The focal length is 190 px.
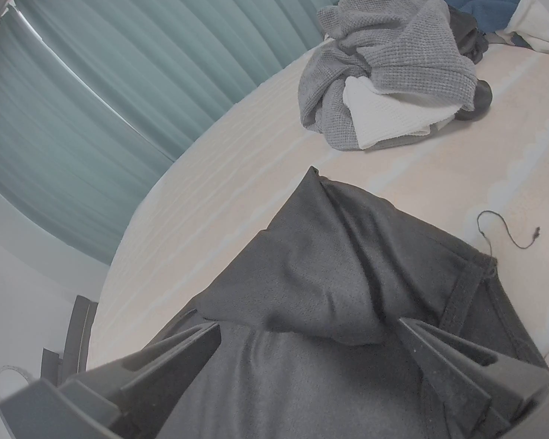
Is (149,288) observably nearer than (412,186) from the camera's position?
No

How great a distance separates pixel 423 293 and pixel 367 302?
0.100 ft

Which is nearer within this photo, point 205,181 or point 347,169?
point 347,169

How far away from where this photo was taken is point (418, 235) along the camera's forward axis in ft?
0.294

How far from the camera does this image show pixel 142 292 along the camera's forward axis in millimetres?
345

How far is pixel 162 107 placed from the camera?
1100 mm

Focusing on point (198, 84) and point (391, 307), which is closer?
point (391, 307)

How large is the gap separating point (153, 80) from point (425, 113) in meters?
1.473

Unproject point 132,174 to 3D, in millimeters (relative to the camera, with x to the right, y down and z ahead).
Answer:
(-1123, -353, 1346)

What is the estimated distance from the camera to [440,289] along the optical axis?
0.071 meters

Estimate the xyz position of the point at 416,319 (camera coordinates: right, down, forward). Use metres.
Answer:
(0.072, 0.052, 0.075)

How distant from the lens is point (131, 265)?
0.518 meters

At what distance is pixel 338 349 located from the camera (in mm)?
93

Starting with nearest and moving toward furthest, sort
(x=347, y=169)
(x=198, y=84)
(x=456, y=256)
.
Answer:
1. (x=456, y=256)
2. (x=347, y=169)
3. (x=198, y=84)

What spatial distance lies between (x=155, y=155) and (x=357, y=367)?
1631 mm

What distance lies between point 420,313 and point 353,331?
3.9 cm

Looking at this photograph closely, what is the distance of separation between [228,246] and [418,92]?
238mm

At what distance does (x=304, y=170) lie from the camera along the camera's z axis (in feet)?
0.693

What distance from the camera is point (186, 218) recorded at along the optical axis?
1.222 feet

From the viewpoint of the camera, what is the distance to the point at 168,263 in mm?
317

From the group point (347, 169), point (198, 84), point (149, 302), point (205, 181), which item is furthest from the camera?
point (198, 84)

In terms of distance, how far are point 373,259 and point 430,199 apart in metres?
0.063

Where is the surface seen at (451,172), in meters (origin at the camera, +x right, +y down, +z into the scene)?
(0.129, -0.037, 0.105)
